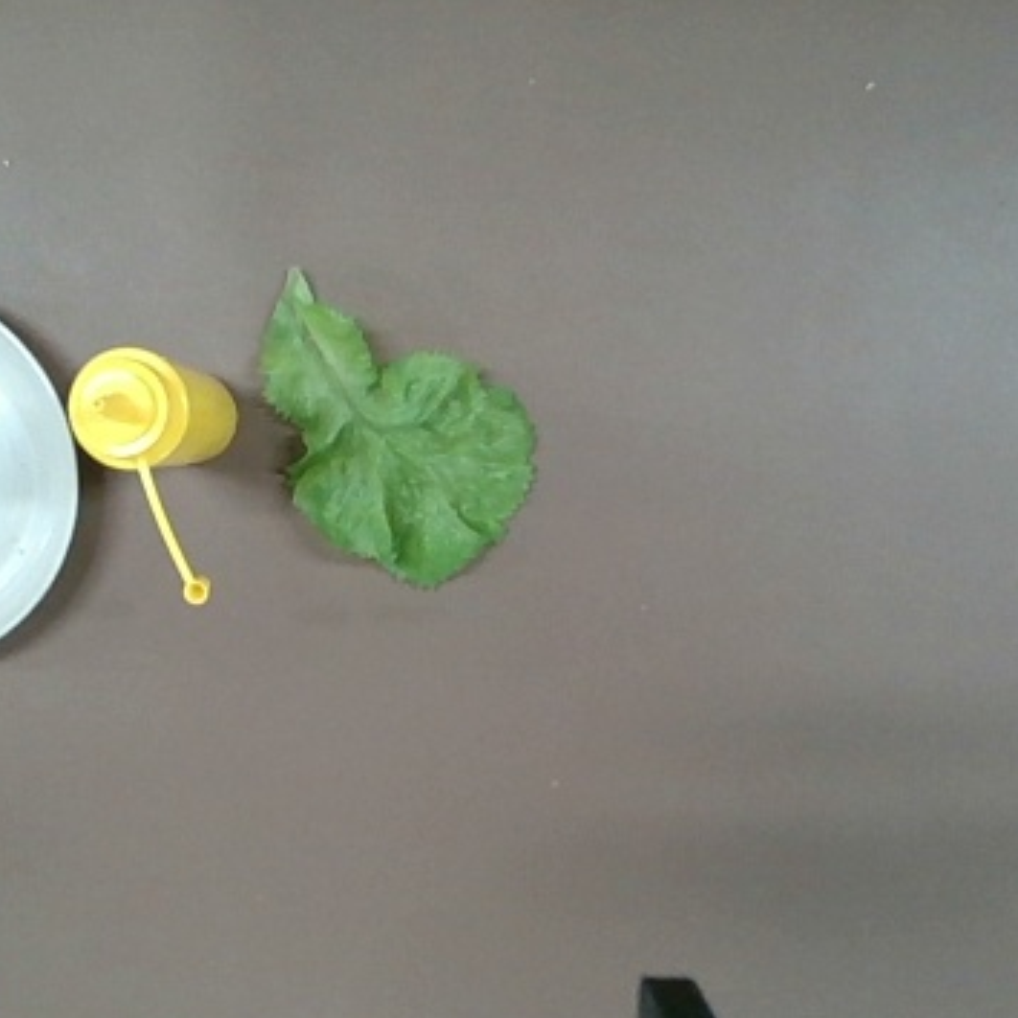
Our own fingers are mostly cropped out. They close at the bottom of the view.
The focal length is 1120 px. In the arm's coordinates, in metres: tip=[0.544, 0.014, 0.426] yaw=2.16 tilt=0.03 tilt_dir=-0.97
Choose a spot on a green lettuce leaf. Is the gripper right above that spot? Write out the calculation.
Green lettuce leaf: pixel (418, 470)
Spot straight below the gripper: (393, 615)
Offset right in the picture ≈ 0.014 m
Offset up in the picture ≈ 0.076 m
Picture right, in the arm's axes = (cos(yaw), sin(yaw)) = (cos(2.16), sin(2.16)) = (-0.556, 0.831)
Picture up, in the arm's axes = (-sin(yaw), cos(yaw)) = (-0.831, -0.556)
Move = offset right * picture right + offset up * picture up = 0.014 * (-0.556, 0.831) + 0.076 * (-0.831, -0.556) = (-0.071, -0.031) m
New position = tip + move = (0.544, 0.014) + (-0.071, -0.031) = (0.473, -0.017) m
Distance to move = sqrt((-0.071)^2 + (-0.031)^2) = 0.077 m
Lined up (within 0.02 m)? 0.077 >= 0.02, so no
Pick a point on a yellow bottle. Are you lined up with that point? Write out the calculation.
Yellow bottle: pixel (148, 412)
Spot straight below the gripper: (393, 615)
Offset right in the picture ≈ -0.091 m
Offset up in the picture ≈ 0.100 m
Picture right, in the arm's axes = (cos(yaw), sin(yaw)) = (cos(2.16), sin(2.16)) = (-0.556, 0.831)
Picture up, in the arm's axes = (-sin(yaw), cos(yaw)) = (-0.831, -0.556)
Move = offset right * picture right + offset up * picture up = -0.091 * (-0.556, 0.831) + 0.100 * (-0.831, -0.556) = (-0.033, -0.131) m
New position = tip + move = (0.544, 0.014) + (-0.033, -0.131) = (0.511, -0.117) m
Distance to move = sqrt((-0.033)^2 + (-0.131)^2) = 0.135 m
Lined up (within 0.02 m)? 0.135 >= 0.02, so no
